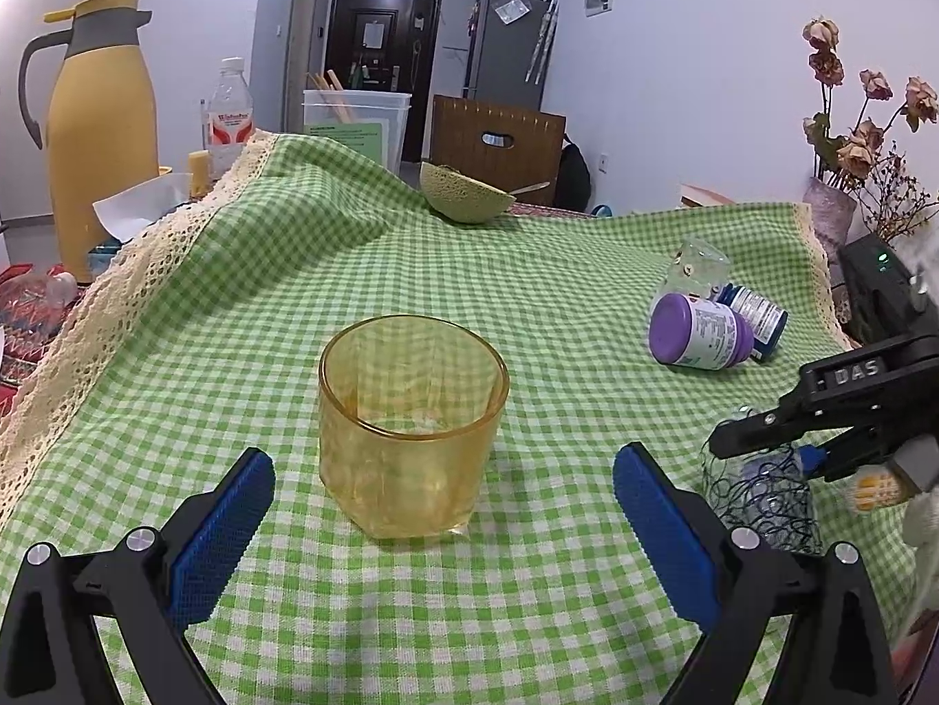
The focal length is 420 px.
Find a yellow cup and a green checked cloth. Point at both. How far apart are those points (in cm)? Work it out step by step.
Yellow cup: pixel (413, 392), depth ≈ 20.2 cm
Green checked cloth: pixel (540, 622), depth ≈ 15.4 cm
Offset in the image plane ≈ 11.7 cm
Depth offset = 20.2 − 15.4 = 4.8 cm
Distance = √(offset in the image plane² + depth offset²) = √(11.7² + 4.8²) = 12.6 cm
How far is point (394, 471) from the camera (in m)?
0.143
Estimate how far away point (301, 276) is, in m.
0.397
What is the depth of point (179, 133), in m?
2.149
